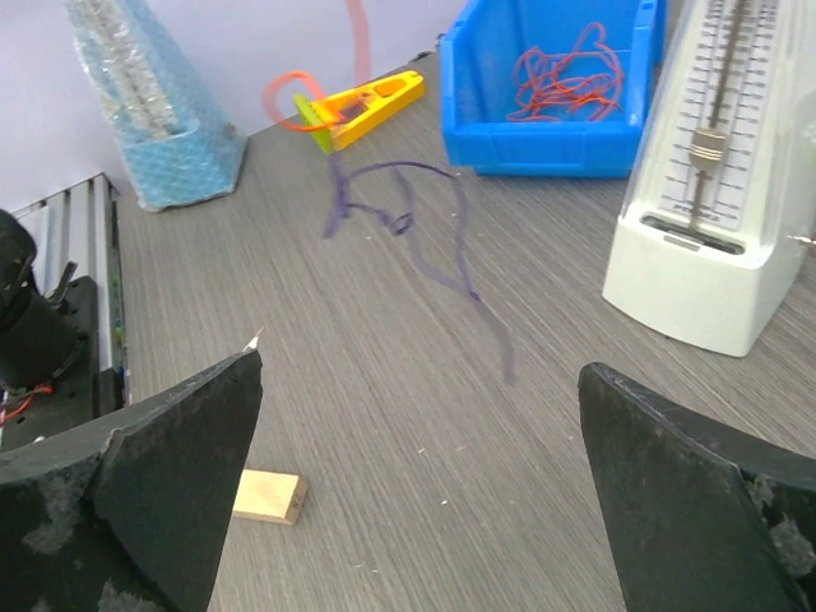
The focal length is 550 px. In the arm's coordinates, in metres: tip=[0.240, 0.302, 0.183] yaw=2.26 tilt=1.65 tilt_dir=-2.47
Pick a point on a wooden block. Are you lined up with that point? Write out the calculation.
Wooden block: pixel (272, 491)
Going straight down, the gripper lands at: (496, 577)
Error right in the image ≈ -0.123 m
Error up in the image ≈ 0.050 m
Image right, in the arm's axes = (cos(yaw), sin(yaw)) = (cos(2.26), sin(2.26)) = (-0.636, 0.772)
Image up, in the arm's axes = (-sin(yaw), cos(yaw)) = (-0.772, -0.636)
Move = error right × image right + error up × image up = -0.123 × (-0.636, 0.772) + 0.050 × (-0.772, -0.636) = (0.040, -0.127) m
Goal = tip + move = (0.240, 0.302) + (0.040, -0.127) = (0.280, 0.175) m
Length of the move = √(0.040² + (-0.127)²) = 0.133 m
Lined up (within 0.02 m)? 0.133 ≥ 0.02, so no
